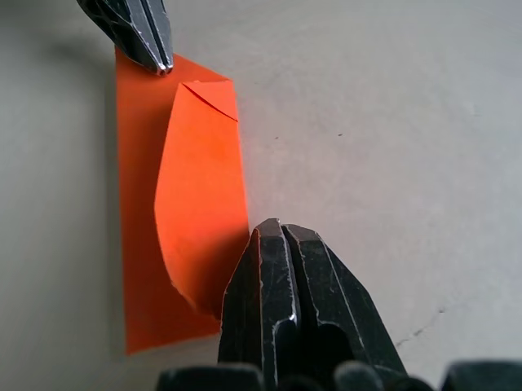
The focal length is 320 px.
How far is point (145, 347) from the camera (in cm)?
8.9
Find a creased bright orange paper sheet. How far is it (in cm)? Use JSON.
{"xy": [183, 204], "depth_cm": 10.0}
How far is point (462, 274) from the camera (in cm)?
10.6
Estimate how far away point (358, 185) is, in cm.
12.4
